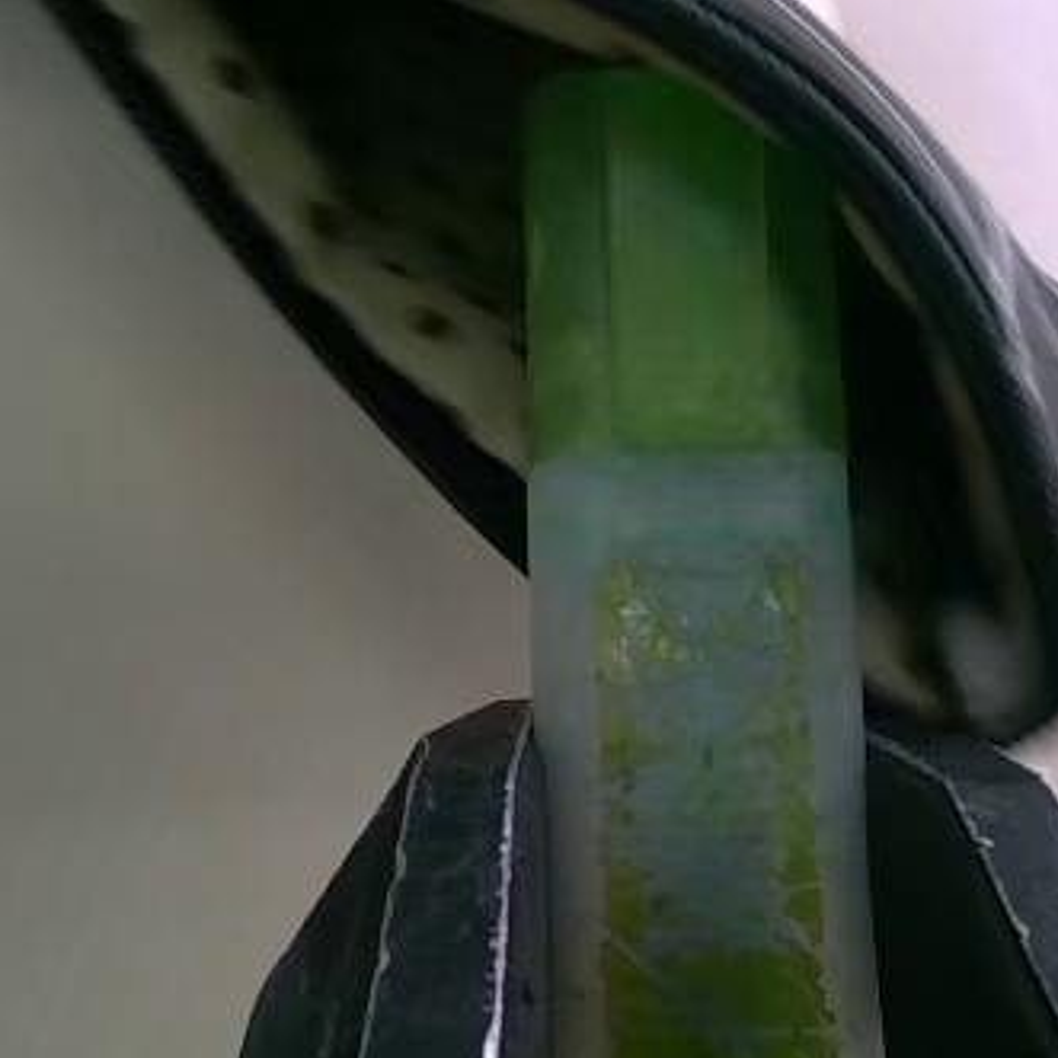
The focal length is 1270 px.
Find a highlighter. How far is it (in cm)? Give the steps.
Location: (688, 800)
Edges: (535, 732), (861, 721)
Apparent size = sqrt((861 - 535)^2 + (732 - 721)^2) = 326 px
Physical size: about 2.2 cm
Depth = focal length * physical size / apparent size = 1270 * 2.2 / 326 = 8.6 cm
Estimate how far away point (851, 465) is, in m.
0.096
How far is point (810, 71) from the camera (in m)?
0.077
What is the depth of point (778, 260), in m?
0.088
